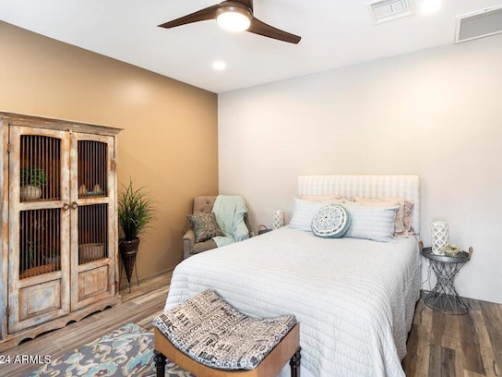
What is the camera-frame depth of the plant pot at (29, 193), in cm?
232.8
